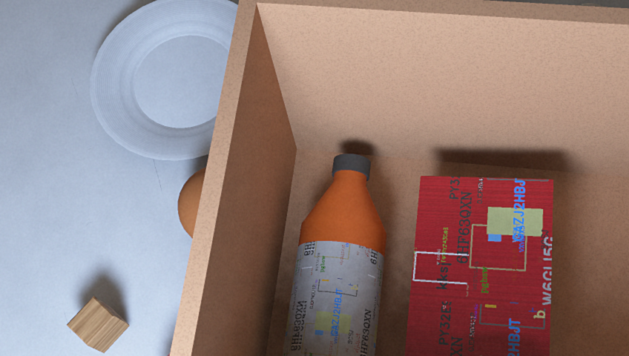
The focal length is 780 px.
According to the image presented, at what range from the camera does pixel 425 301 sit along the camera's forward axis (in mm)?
545

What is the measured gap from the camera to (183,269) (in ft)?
2.088

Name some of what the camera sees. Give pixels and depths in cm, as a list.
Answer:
- bottle [338, 269]: 55.3 cm
- block [98, 325]: 58.6 cm
- plate [164, 77]: 70.1 cm

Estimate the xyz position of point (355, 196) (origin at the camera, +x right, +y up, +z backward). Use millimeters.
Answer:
(31, -14, -586)

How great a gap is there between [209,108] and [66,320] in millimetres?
215

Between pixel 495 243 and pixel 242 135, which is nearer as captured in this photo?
pixel 242 135

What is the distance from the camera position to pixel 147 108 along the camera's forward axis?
27.20 inches

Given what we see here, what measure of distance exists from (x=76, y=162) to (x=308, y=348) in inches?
11.19

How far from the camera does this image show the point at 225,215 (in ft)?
1.421

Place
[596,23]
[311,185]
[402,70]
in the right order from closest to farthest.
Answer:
1. [596,23]
2. [402,70]
3. [311,185]

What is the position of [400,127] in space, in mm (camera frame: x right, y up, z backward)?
(66, 39, -597)

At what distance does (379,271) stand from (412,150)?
11.6 centimetres

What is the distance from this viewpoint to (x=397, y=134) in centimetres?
61.0

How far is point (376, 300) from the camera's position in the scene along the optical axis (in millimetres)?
564

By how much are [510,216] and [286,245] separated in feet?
0.602

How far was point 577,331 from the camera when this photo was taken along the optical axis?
0.587 meters

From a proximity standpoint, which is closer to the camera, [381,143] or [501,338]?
[501,338]

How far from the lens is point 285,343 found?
55.6 cm
